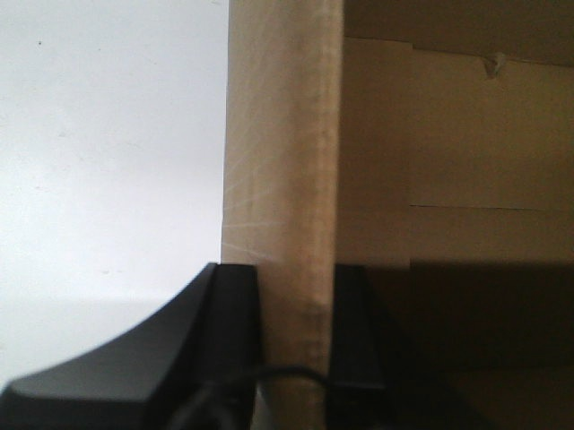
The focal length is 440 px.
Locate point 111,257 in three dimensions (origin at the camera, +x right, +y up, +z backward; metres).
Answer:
(-0.131, -0.050, -0.353)

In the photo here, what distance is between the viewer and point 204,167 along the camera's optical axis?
0.375 meters

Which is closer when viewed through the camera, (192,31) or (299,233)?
(299,233)

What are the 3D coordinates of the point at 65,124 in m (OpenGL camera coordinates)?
(-0.168, 0.057, -0.358)

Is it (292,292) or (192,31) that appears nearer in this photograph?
(292,292)

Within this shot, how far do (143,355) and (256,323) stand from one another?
0.027 m

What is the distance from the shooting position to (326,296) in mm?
73

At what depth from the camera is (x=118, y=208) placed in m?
0.360

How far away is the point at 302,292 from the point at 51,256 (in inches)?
12.76

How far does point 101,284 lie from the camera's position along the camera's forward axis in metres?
0.348

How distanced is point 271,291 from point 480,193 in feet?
1.098

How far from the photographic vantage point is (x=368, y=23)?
0.342 m

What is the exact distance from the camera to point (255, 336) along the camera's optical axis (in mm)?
87

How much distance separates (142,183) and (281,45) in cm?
28.9

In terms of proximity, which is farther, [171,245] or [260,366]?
[171,245]

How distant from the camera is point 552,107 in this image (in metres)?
0.403

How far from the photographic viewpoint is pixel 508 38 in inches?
14.32

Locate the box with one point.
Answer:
(282, 179)
